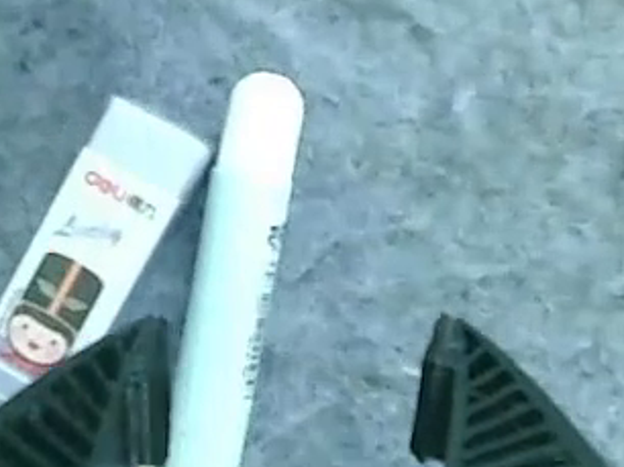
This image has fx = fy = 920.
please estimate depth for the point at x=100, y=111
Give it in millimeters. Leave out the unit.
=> 141
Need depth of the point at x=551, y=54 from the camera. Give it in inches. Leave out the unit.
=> 5.5
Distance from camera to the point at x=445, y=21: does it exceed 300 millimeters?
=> nope
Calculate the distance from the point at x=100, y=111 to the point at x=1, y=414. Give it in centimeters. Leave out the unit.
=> 5.5
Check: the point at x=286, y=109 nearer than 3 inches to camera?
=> nope
